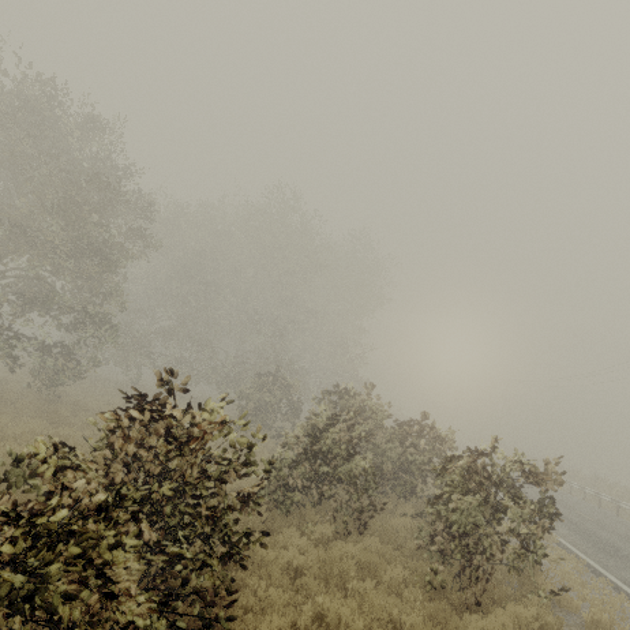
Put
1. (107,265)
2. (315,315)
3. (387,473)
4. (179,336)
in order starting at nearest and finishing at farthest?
1. (387,473)
2. (107,265)
3. (179,336)
4. (315,315)

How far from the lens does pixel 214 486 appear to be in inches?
187

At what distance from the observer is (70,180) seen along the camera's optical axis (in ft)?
55.9

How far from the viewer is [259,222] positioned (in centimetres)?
3453

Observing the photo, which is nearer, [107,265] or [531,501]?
[531,501]

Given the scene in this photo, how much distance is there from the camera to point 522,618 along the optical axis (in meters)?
6.27

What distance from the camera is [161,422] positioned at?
441 centimetres

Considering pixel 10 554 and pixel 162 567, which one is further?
pixel 162 567

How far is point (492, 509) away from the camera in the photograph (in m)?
8.16

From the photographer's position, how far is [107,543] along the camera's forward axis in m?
3.67

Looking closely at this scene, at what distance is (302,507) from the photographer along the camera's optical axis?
10.5 metres

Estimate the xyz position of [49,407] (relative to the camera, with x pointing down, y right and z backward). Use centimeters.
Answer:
(344, -950, -1681)

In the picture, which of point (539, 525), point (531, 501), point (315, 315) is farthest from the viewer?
point (315, 315)

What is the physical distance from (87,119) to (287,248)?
14.9 metres

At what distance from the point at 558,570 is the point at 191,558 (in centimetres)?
1030

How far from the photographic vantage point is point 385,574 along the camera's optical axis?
738 cm

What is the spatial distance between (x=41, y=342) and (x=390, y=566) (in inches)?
617

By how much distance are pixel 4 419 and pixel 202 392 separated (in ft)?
110

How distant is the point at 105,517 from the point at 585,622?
837 centimetres

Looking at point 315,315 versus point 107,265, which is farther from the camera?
point 315,315
